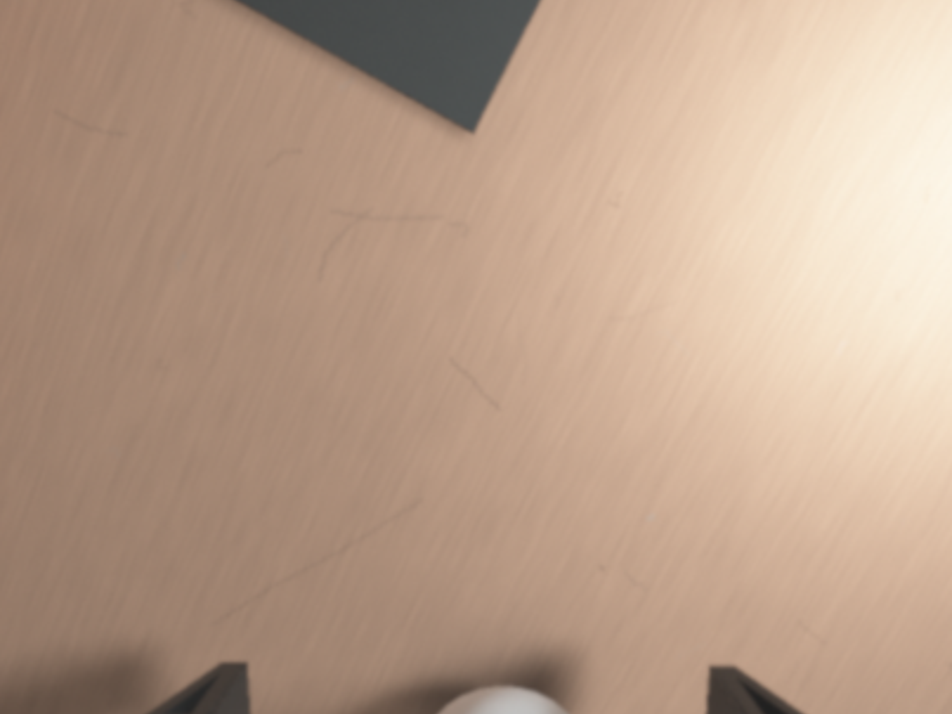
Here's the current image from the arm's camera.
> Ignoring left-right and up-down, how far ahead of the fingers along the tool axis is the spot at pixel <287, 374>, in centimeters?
3.2 cm
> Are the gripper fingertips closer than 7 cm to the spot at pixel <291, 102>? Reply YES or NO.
NO
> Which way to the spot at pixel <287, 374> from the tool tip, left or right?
left
